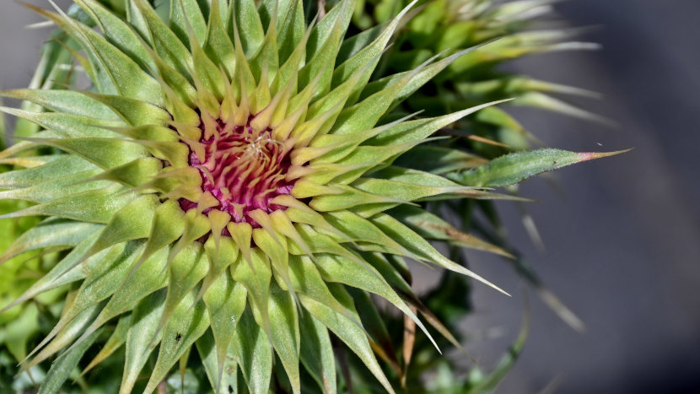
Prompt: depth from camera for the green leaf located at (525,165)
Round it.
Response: 14 centimeters

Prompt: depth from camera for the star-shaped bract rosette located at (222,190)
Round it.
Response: 13 centimeters

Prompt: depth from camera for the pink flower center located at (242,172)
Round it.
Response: 13 centimeters

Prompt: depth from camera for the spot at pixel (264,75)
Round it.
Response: 13 centimeters

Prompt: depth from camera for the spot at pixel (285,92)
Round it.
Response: 13 centimeters

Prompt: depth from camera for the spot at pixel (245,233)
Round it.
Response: 13 centimeters

